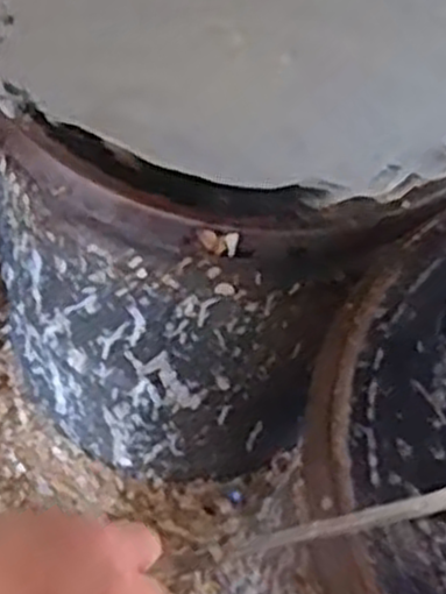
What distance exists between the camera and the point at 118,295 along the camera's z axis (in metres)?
1.00

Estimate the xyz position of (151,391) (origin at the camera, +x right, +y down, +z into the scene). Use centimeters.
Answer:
(-9.2, 12.2, 117.0)

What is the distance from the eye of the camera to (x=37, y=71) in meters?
0.88

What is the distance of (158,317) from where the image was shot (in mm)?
1016

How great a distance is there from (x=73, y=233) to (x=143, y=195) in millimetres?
146

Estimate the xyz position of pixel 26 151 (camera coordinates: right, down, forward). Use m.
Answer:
(-0.183, -0.134, 0.846)

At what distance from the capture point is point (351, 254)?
928 millimetres

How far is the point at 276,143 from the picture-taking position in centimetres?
87.7

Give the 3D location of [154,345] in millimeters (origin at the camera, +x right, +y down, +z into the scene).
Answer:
(-81, 57, 1073)

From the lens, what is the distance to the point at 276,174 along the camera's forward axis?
0.86 meters

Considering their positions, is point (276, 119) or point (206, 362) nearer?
point (276, 119)

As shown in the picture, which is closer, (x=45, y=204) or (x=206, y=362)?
(x=45, y=204)

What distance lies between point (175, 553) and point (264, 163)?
76.1cm

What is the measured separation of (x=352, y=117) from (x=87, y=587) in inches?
24.48

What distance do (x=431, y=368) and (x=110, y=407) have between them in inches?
23.18

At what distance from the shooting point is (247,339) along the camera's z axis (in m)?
1.05

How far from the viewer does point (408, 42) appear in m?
0.95

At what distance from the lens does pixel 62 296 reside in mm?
1080

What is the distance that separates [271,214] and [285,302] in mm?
176

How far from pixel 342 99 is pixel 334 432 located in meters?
0.35
